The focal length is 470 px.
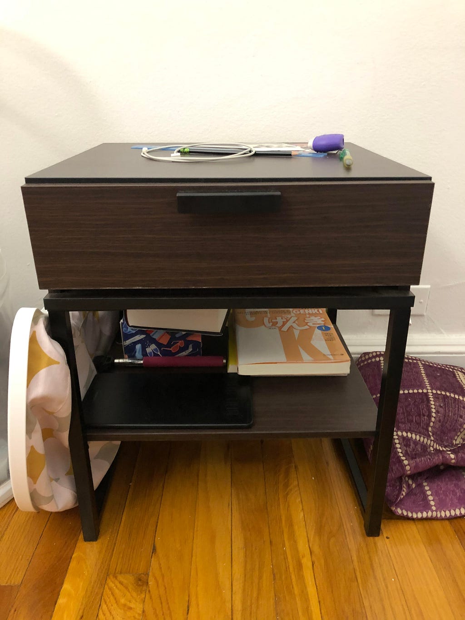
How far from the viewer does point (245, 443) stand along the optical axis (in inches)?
39.3

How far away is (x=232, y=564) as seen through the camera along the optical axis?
2.43ft

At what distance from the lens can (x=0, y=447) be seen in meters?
0.90

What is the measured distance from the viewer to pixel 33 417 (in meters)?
0.64

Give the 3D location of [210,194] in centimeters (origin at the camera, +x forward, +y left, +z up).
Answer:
(54, 2, 13)

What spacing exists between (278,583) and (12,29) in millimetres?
1052

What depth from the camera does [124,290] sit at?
0.61 m

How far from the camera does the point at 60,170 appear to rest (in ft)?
1.94

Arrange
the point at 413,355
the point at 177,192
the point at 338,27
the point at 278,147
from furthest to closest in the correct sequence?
1. the point at 413,355
2. the point at 338,27
3. the point at 278,147
4. the point at 177,192

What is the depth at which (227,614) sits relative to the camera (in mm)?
667

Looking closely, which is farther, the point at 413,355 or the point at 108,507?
the point at 413,355

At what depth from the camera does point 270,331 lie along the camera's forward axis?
89 centimetres

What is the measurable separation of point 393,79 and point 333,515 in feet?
2.70

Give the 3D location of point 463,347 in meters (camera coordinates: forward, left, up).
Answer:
(1.15, -0.56, -0.09)

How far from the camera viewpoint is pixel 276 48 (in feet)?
2.93

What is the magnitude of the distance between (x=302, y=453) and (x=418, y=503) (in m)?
0.23

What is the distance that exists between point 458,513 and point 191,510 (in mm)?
466

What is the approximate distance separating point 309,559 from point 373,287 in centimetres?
45

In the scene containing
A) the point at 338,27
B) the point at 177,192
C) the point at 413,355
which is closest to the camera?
the point at 177,192

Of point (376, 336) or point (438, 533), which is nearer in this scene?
point (438, 533)

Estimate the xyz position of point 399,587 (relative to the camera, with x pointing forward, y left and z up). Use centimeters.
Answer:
(71, -25, -41)

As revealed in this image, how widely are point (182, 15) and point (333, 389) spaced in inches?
28.6
